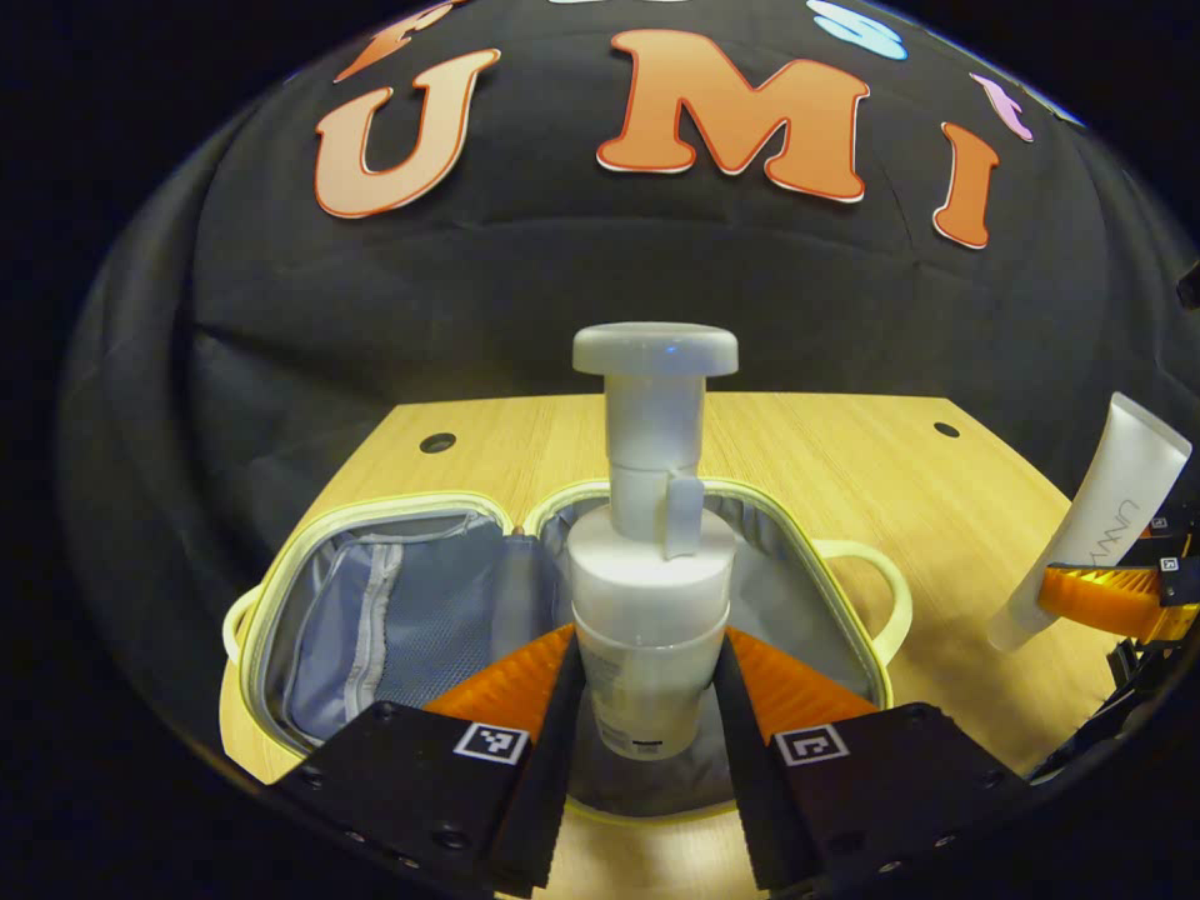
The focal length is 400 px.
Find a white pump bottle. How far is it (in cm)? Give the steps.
Position in the image: (649, 548)
Endpoints: (568, 538), (735, 544)
Apparent size = √((735 - 568)² + (544 - 538)²) = 167 px
Actual size ≈ 3.8 cm
Distance = focal length · actual size / apparent size = 400 · 3.8 / 167 = 9.1 cm
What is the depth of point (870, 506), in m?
0.211
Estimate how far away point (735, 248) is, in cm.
21.8
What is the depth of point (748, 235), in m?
0.212
